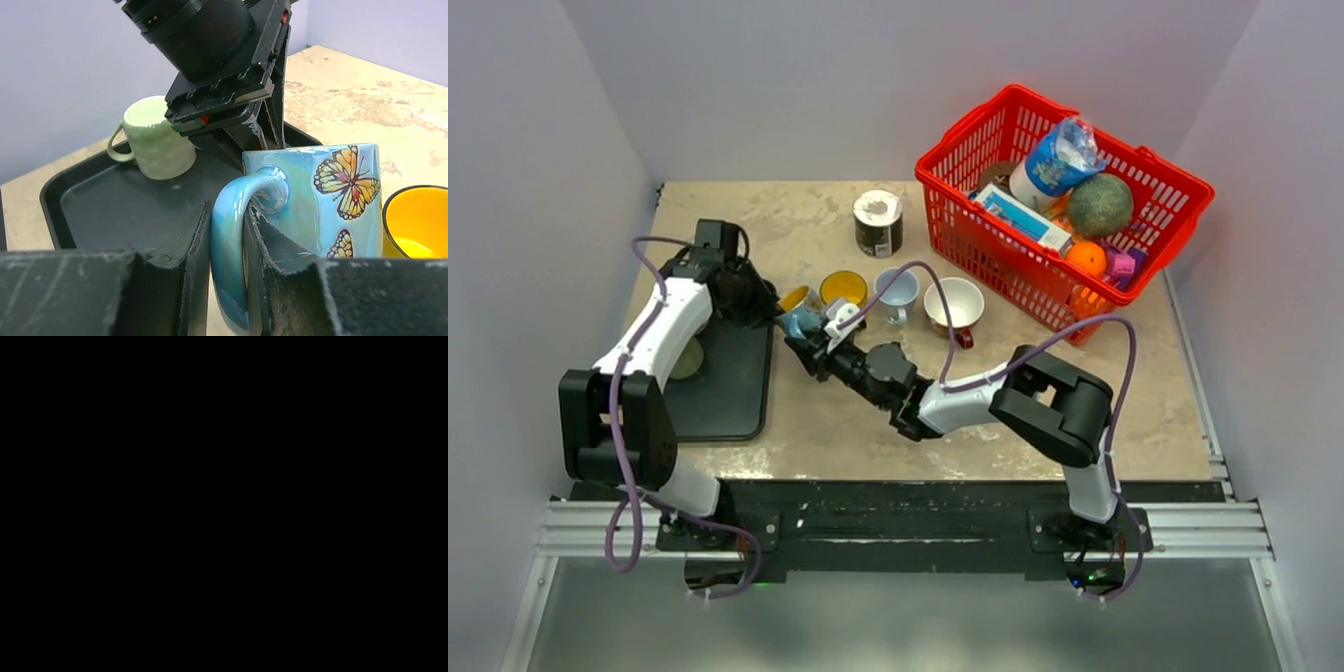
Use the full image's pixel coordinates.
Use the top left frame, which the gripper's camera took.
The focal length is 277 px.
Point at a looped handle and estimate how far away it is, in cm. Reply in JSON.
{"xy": [238, 203], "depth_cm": 11.9}
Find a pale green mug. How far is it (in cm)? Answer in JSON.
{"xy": [157, 140], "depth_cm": 34.5}
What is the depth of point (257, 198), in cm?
14.1
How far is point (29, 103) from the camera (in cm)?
41.8
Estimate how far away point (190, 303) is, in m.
0.059
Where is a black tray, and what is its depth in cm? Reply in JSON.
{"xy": [105, 203], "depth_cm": 37.2}
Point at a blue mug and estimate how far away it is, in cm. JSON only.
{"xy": [335, 199], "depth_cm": 14.2}
